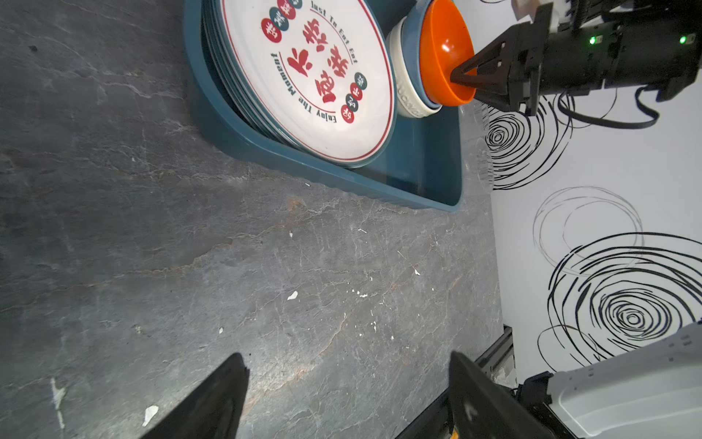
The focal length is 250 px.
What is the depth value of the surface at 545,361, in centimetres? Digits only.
63.5
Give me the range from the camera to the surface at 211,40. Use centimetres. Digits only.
17.4
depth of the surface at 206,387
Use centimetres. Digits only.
7.4
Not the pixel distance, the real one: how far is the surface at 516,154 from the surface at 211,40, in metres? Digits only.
0.778
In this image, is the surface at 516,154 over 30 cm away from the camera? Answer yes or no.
yes
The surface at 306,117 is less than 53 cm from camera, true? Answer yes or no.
yes
